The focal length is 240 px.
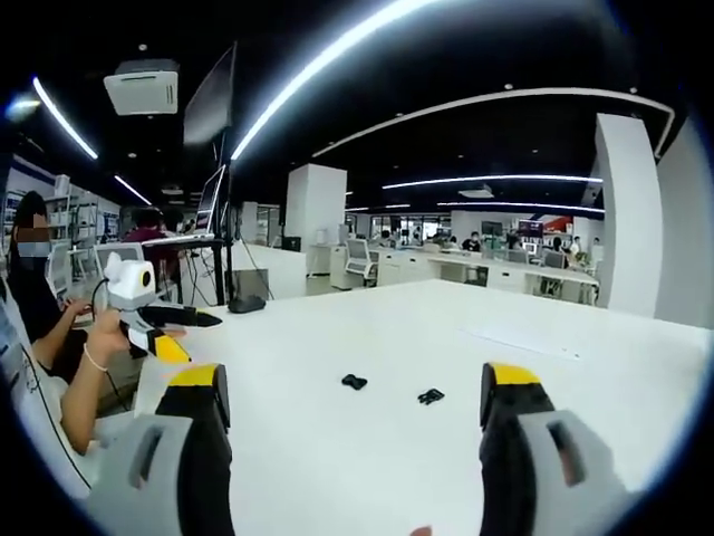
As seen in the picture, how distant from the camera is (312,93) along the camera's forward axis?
7.924 ft

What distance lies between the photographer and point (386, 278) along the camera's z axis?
3.28 m

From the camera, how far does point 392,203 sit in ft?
17.02

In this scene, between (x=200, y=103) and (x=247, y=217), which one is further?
(x=247, y=217)

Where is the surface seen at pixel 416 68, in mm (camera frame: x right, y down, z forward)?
(628, -2077, 1750)

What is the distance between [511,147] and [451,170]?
1.80m

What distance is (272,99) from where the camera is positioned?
231.2 cm

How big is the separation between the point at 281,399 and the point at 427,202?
5.26 metres

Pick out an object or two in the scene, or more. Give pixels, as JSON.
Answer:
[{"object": "seated person", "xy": [50, 324]}]

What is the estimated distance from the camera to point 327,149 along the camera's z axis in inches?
169.16

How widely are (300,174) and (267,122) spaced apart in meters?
2.01

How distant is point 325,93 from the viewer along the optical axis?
240.7 centimetres

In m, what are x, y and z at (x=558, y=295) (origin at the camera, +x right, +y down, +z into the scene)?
(3.465, 0.493, 2.910)

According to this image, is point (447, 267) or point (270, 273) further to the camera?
point (447, 267)

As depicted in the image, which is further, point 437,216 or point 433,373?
point 437,216

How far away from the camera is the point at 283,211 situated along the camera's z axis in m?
5.39

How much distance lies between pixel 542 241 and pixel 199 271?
18.544 feet

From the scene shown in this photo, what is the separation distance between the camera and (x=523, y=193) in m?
4.37
